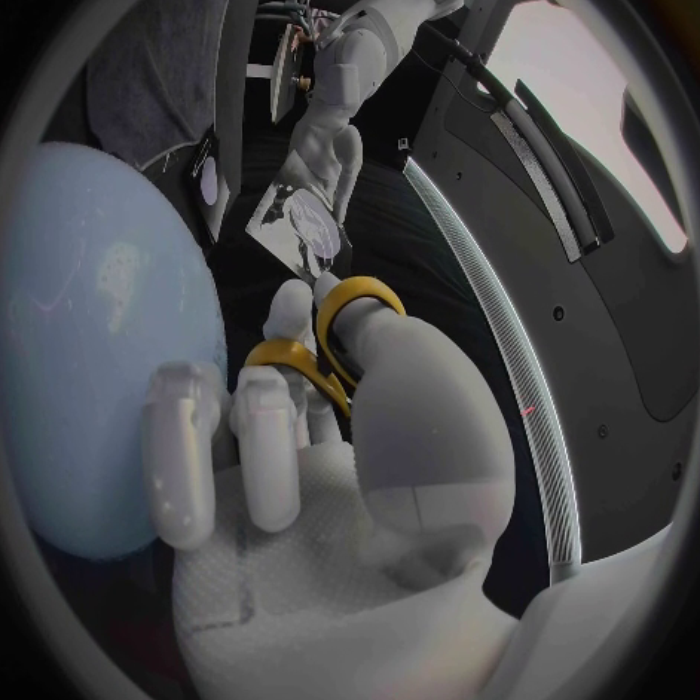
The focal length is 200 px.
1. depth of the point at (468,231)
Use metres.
1.516 metres
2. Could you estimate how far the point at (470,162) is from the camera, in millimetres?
1372 millimetres
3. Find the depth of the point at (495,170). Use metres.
1.138 metres
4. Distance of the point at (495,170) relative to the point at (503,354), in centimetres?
121.6 centimetres
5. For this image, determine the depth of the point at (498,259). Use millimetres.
1260 millimetres
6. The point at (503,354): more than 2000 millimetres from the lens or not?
no
